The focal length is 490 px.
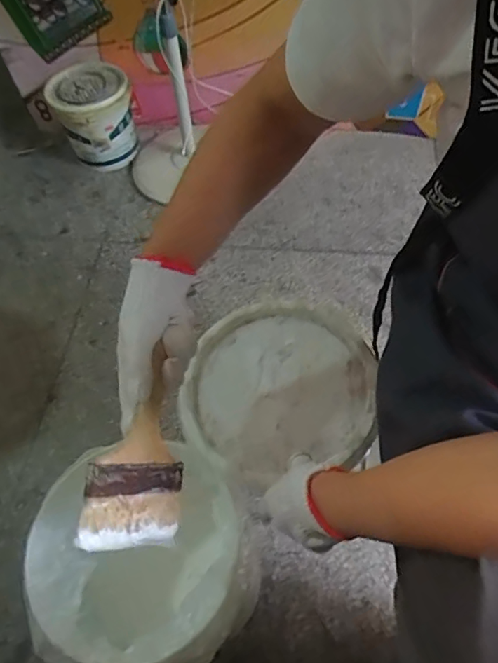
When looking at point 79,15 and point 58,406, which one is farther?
point 79,15

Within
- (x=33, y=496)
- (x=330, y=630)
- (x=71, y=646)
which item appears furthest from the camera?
(x=33, y=496)

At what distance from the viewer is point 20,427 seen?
1.159m

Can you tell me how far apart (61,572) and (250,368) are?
32.7 cm

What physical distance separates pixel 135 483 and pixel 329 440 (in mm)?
224

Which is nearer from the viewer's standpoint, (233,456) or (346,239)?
(233,456)

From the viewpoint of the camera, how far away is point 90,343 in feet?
4.103

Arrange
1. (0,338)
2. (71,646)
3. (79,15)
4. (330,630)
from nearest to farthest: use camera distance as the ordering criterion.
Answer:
1. (71,646)
2. (330,630)
3. (0,338)
4. (79,15)

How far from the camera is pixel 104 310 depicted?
4.286ft

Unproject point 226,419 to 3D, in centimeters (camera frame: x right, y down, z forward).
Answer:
(-2.7, 10.7, 59.6)

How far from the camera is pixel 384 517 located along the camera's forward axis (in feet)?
1.138

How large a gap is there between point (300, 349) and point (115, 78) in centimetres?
131.3

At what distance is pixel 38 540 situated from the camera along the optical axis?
577mm

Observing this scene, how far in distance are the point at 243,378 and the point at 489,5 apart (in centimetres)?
47.4

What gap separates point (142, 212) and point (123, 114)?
0.941 feet

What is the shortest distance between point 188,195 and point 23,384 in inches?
37.28

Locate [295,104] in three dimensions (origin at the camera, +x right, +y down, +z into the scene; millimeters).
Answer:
(41, -198, 427)

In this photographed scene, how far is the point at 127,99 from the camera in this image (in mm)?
1466

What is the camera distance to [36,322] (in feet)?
4.269

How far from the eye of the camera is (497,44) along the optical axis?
21.4cm

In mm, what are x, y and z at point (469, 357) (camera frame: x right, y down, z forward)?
(179, 21, 399)

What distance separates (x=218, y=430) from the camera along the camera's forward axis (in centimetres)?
58.9

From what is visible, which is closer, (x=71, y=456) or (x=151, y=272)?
(x=151, y=272)
